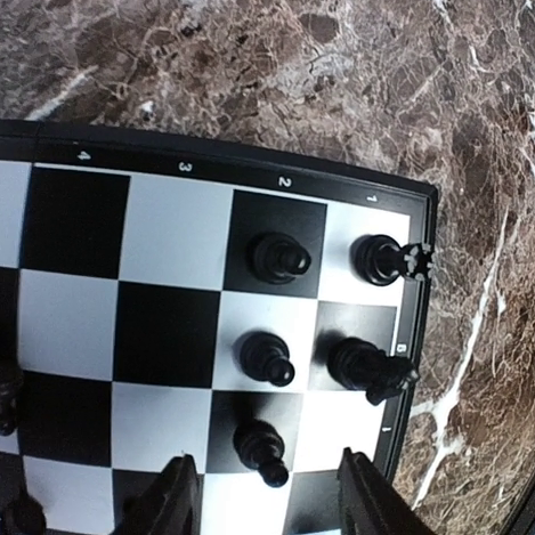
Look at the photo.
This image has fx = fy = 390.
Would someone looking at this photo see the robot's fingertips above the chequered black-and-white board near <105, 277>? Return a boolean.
false

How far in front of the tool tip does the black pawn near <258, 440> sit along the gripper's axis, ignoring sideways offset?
2.1 centimetres

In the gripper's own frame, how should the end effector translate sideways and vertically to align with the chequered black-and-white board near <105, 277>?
left 4.8 centimetres, up 3.9 centimetres

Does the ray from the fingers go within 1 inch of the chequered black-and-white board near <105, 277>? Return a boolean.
false

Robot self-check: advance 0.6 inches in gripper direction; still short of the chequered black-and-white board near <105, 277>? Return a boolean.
true

